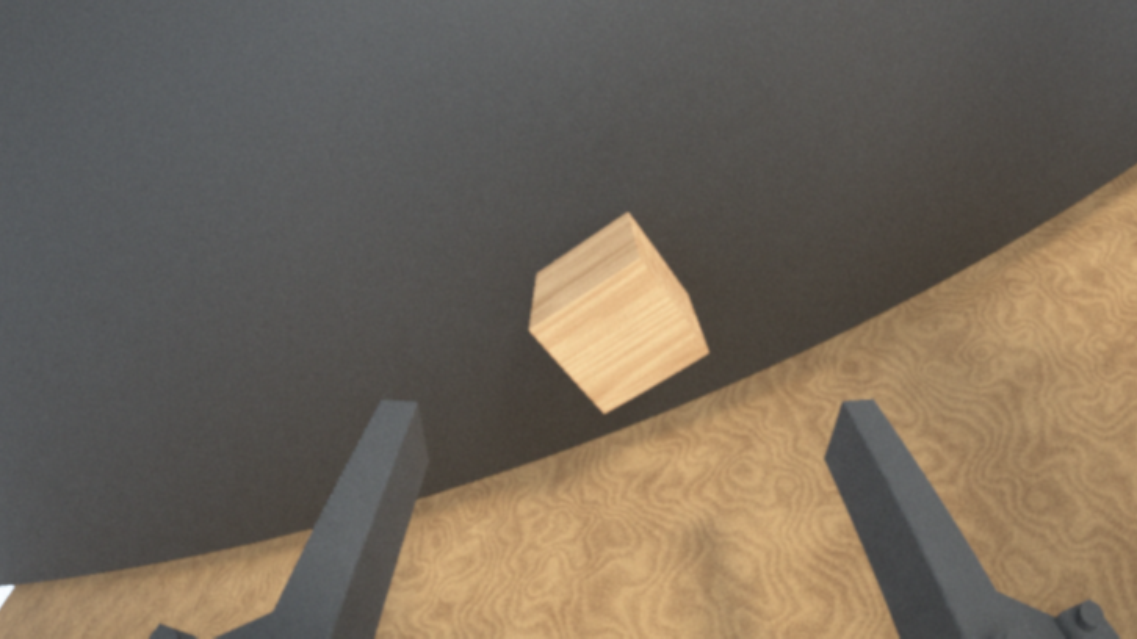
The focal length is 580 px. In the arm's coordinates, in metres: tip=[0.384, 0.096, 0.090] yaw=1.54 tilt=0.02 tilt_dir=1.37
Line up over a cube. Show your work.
Cube: at (616, 315)
Going straight down, the gripper lands at: (622, 346)
Error right in the image ~ -0.002 m
Error up in the image ~ 0.008 m
Image right, in the arm's axes = (cos(yaw), sin(yaw)) = (cos(1.54), sin(1.54)) = (0.031, 1.000)
Image up, in the arm's axes = (-sin(yaw), cos(yaw)) = (-1.000, 0.031)
Move = error right * image right + error up * image up = -0.002 * (0.031, 1.000) + 0.008 * (-1.000, 0.031) = (-0.008, -0.002) m
New position = tip + move = (0.384, 0.096) + (-0.008, -0.002) = (0.376, 0.094) m
Distance to move = sqrt((-0.008)**2 + (-0.002)**2) = 0.008 m
Lined up to begin with (within 0.02 m)? 0.008 < 0.02, so yes
